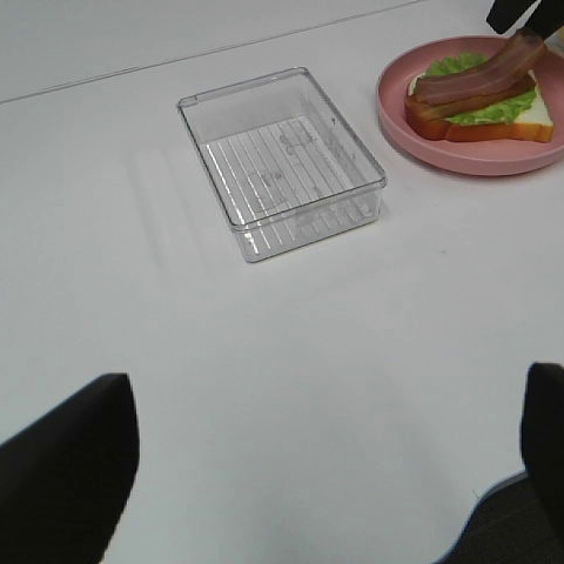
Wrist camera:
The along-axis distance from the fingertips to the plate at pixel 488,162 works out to 0.404m.
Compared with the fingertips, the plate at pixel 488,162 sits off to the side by 0.149m to the right.
